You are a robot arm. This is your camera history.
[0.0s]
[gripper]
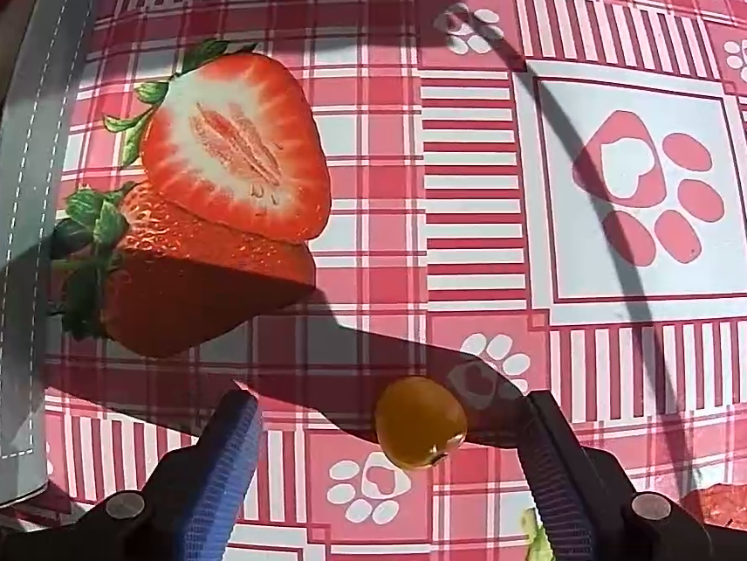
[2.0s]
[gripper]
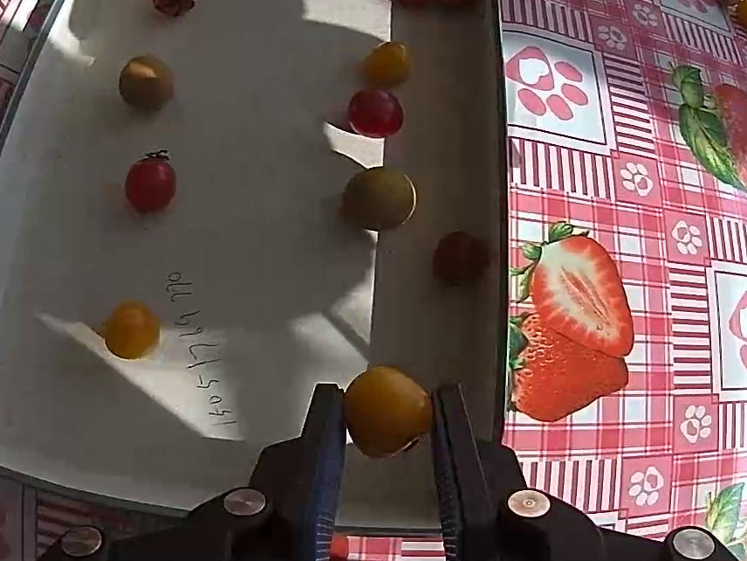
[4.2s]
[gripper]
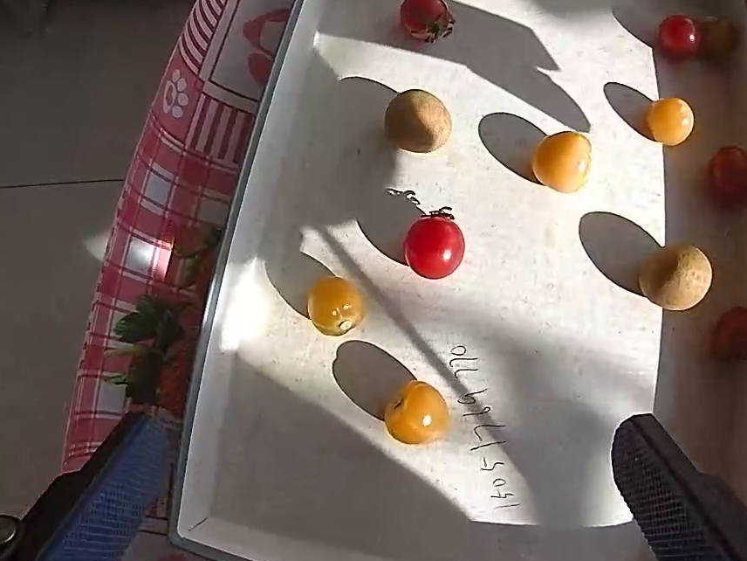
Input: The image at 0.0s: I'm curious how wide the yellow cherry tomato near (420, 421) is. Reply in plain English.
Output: For the yellow cherry tomato near (420, 421), the width is 0.020 meters.
